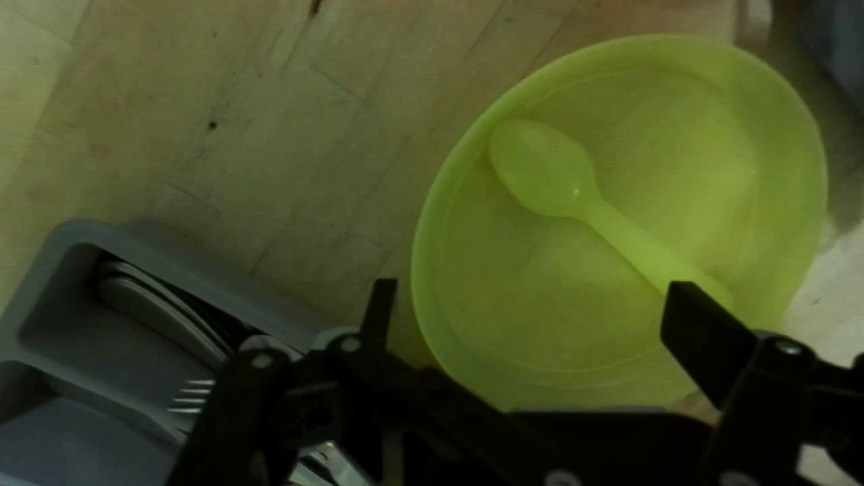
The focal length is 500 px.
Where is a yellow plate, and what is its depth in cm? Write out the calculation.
Location: (708, 148)
Opposite edges: (417, 224), (825, 219)
Size in pixels = sqrt((825 - 417)^2 + (224 - 219)^2) = 408 px
Real size ≈ 19.3 cm
Depth = focal length * real size / size in pixels = 500 * 19.3 / 408 = 23.7 cm
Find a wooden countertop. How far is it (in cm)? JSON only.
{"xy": [303, 136], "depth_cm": 19.8}
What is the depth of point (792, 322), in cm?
27.1
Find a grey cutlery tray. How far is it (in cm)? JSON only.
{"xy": [210, 277], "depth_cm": 17.8}
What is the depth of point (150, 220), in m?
0.199
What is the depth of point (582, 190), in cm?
22.3
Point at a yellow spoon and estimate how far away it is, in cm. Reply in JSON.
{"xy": [601, 212], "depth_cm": 22.9}
